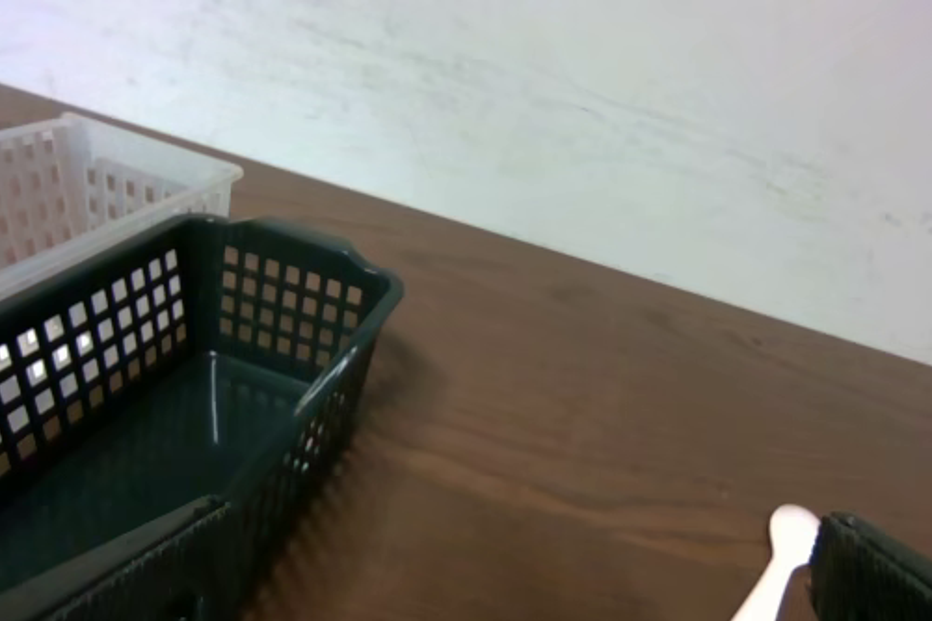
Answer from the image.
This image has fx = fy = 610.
1. If the image gets a direction arrow showing which way the white plastic spoon at (758, 616) must move to reach the gripper, does it point left or right?
left
2. Camera's-eye view: which sideways move, right or left, would carry the gripper clear of the white plastic spoon at (758, 616)?
left
3. If you cut the photo in half but wanted to keep the part of the black basket at (149, 387), which half would you keep, right or left?
left
